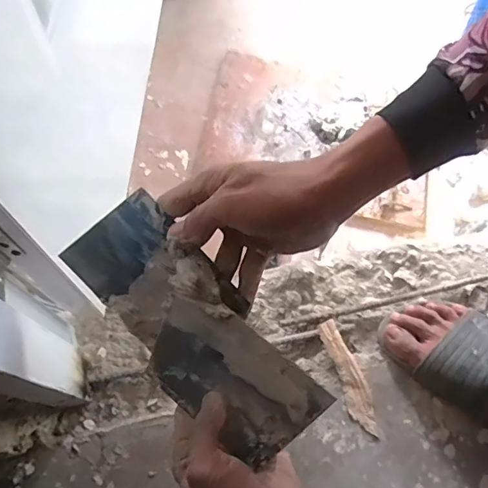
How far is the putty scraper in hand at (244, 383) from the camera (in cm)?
36.6
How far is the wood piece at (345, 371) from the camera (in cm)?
58.2
